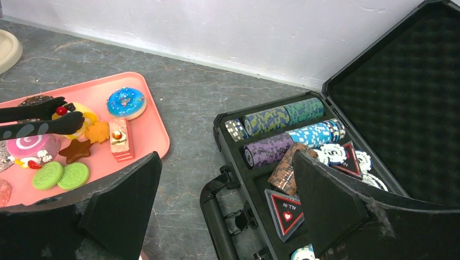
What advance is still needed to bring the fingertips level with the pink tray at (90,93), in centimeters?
26.1
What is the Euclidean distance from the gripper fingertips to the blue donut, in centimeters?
32.9
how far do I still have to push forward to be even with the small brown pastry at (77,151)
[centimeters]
12.7
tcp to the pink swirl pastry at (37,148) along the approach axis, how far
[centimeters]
11.6
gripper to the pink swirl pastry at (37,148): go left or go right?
left
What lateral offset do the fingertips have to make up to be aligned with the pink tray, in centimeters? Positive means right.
-26.8
